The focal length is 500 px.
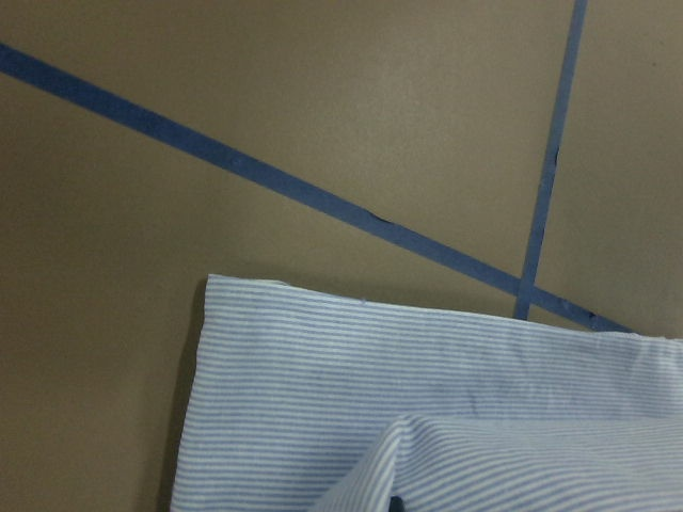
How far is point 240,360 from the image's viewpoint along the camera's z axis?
188mm

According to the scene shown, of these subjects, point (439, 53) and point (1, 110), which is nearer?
point (1, 110)

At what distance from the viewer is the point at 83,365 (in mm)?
176

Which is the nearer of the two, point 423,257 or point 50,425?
point 50,425

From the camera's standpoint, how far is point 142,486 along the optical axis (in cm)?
18.1

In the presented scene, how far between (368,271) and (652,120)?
236mm

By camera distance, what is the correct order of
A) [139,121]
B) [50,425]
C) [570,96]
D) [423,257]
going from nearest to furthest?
1. [50,425]
2. [139,121]
3. [423,257]
4. [570,96]

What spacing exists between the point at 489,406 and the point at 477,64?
176 mm

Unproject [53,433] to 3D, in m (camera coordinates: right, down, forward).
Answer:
(-0.099, 0.060, 0.171)

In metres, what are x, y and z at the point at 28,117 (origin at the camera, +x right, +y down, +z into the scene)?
(-0.112, -0.050, 0.176)

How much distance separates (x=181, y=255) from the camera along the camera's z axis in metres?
0.194

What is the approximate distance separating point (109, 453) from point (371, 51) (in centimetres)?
20.4

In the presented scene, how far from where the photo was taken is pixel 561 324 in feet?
0.895

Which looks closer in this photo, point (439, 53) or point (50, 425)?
point (50, 425)

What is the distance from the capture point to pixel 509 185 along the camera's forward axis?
10.47 inches

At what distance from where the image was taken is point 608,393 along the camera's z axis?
0.272 m

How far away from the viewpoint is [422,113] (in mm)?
246

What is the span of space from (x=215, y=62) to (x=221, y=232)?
71 mm

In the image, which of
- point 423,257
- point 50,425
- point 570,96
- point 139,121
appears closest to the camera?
point 50,425

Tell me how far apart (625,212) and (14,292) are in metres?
0.319

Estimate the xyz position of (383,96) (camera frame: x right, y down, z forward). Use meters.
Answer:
(0.020, -0.078, 0.238)

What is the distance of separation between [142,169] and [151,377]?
7.9cm

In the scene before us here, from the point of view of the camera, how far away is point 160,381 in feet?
0.612
